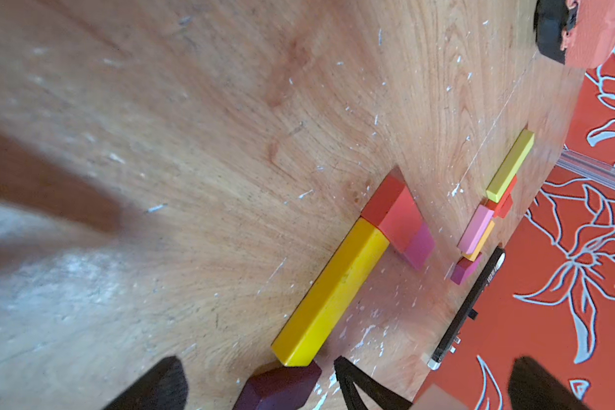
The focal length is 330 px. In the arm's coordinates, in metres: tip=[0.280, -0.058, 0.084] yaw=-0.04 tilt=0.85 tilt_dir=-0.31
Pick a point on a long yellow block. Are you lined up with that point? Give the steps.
Long yellow block: at (308, 327)
Spot straight below the gripper: (219, 245)
Error right in the image ≈ 0.029 m
Error up in the image ≈ -0.081 m
Image right, in the arm's axes = (cos(yaw), sin(yaw)) = (cos(-0.04), sin(-0.04)) = (0.999, -0.040)
Image up, in the arm's axes = (-sin(yaw), cos(yaw)) = (0.040, 0.999)
Move = error right × image right + error up × image up = 0.029 × (0.999, -0.040) + (-0.081) × (0.040, 0.999) = (0.026, -0.082) m
Target = tip + move = (0.280, -0.058) + (0.026, -0.082) = (0.306, -0.140) m
Distance to move = √(0.026² + (-0.082)²) = 0.086 m
Lined up (within 0.02 m)? 0.086 ≥ 0.02, so no
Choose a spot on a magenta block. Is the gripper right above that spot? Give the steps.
Magenta block: at (276, 393)
Spot straight below the gripper: (219, 245)
Error right in the image ≈ 0.001 m
Error up in the image ≈ -0.113 m
Image right, in the arm's axes = (cos(yaw), sin(yaw)) = (cos(-0.04), sin(-0.04)) = (0.999, -0.040)
Image up, in the arm's axes = (-sin(yaw), cos(yaw)) = (0.040, 0.999)
Move = error right × image right + error up × image up = 0.001 × (0.999, -0.040) + (-0.113) × (0.040, 0.999) = (-0.004, -0.113) m
Target = tip + move = (0.280, -0.058) + (-0.004, -0.113) = (0.276, -0.171) m
Distance to move = √((-0.004)² + (-0.113)²) = 0.113 m
Lined up (within 0.02 m)? 0.113 ≥ 0.02, so no
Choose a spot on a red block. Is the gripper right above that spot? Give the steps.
Red block: at (391, 209)
Spot straight below the gripper: (219, 245)
Error right in the image ≈ 0.096 m
Error up in the image ≈ -0.036 m (measured in the arm's xy plane; from this camera angle, the point appears above the landing spot)
Image right, in the arm's axes = (cos(yaw), sin(yaw)) = (cos(-0.04), sin(-0.04)) = (0.999, -0.040)
Image up, in the arm's axes = (-sin(yaw), cos(yaw)) = (0.040, 0.999)
Move = error right × image right + error up × image up = 0.096 × (0.999, -0.040) + (-0.036) × (0.040, 0.999) = (0.094, -0.040) m
Target = tip + move = (0.280, -0.058) + (0.094, -0.040) = (0.374, -0.098) m
Distance to move = √(0.094² + (-0.040)²) = 0.102 m
Lined up (within 0.02 m)? 0.102 ≥ 0.02, so no
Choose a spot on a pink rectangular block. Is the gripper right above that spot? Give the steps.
Pink rectangular block: at (483, 213)
Spot straight below the gripper: (219, 245)
Error right in the image ≈ 0.308 m
Error up in the image ≈ -0.187 m (measured in the arm's xy plane; from this camera angle, the point appears above the landing spot)
Image right, in the arm's axes = (cos(yaw), sin(yaw)) = (cos(-0.04), sin(-0.04)) = (0.999, -0.040)
Image up, in the arm's axes = (-sin(yaw), cos(yaw)) = (0.040, 0.999)
Move = error right × image right + error up × image up = 0.308 × (0.999, -0.040) + (-0.187) × (0.040, 0.999) = (0.300, -0.199) m
Target = tip + move = (0.280, -0.058) + (0.300, -0.199) = (0.580, -0.257) m
Distance to move = √(0.300² + (-0.199)²) = 0.360 m
Lined up (within 0.02 m)? 0.360 ≥ 0.02, so no
